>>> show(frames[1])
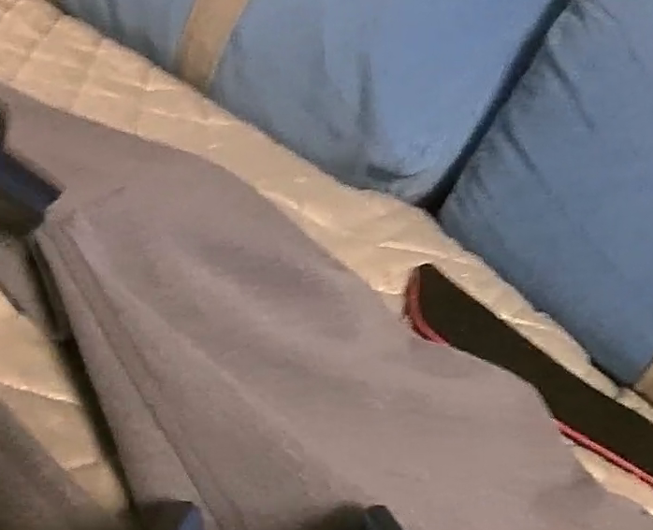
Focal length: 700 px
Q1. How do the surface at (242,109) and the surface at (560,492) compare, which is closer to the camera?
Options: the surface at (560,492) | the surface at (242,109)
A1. the surface at (560,492)

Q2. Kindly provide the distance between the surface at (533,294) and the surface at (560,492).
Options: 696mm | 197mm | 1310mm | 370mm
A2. 197mm

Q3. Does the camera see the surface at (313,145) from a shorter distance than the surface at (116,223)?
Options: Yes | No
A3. No

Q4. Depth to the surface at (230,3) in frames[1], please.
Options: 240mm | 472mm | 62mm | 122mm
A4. 472mm

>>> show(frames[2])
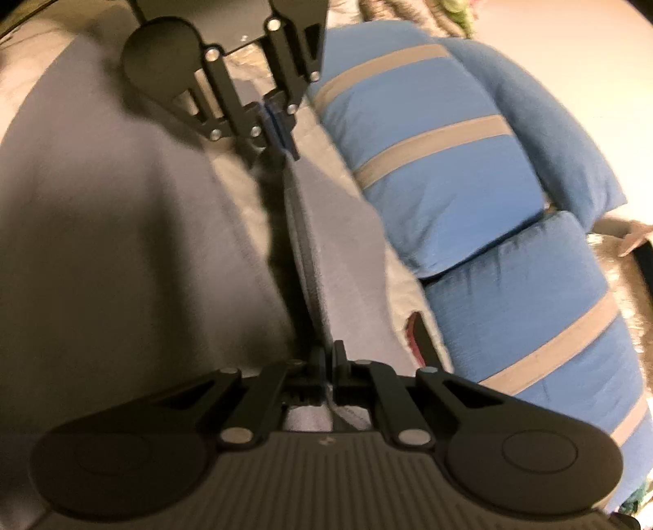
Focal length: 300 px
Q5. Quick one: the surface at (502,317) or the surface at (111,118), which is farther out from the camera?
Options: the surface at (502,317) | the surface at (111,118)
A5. the surface at (502,317)

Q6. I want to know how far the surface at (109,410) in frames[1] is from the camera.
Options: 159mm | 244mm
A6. 159mm

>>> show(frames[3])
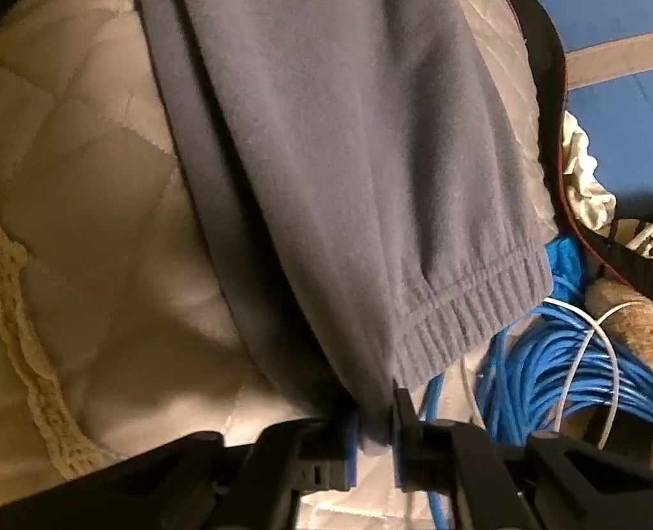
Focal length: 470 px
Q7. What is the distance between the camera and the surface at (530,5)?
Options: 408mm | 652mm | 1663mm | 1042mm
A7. 408mm

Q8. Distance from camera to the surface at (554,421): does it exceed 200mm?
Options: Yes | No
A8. Yes

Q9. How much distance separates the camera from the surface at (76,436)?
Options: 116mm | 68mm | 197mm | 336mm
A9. 116mm

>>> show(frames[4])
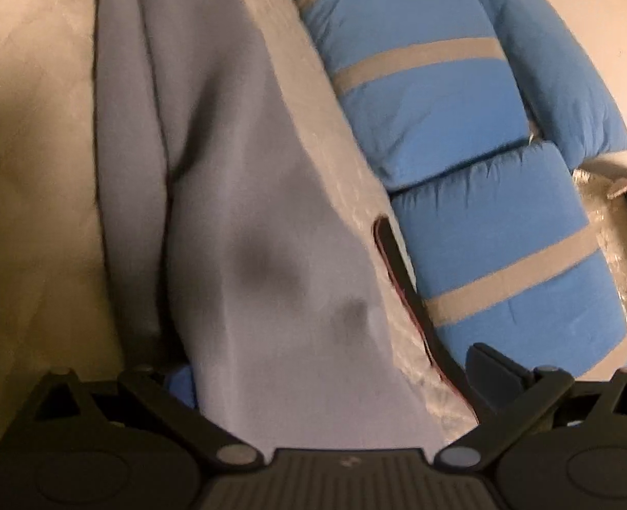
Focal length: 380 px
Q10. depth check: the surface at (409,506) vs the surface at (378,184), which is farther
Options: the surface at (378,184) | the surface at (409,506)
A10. the surface at (378,184)

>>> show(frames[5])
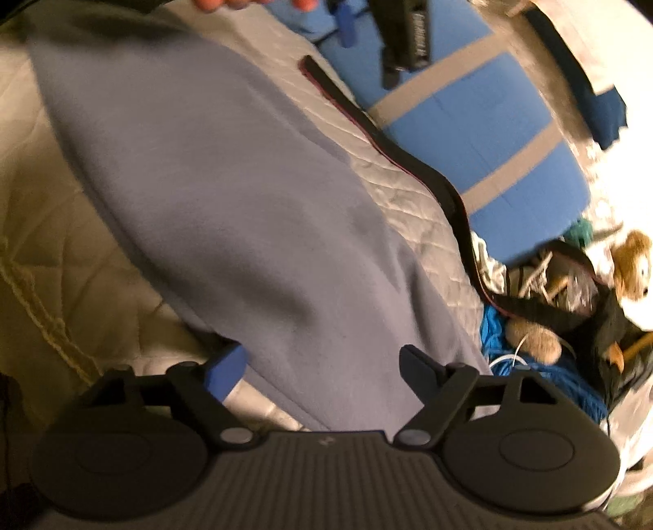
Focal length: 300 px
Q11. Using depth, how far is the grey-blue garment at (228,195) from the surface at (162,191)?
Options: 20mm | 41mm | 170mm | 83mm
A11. 41mm

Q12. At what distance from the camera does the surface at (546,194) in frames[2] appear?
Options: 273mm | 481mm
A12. 481mm

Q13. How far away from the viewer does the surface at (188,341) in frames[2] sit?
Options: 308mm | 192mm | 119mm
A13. 119mm

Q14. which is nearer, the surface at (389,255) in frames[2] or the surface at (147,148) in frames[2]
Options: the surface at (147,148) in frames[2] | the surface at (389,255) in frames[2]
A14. the surface at (147,148) in frames[2]

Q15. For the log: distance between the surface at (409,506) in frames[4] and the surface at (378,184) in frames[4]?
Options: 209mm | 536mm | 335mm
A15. 536mm

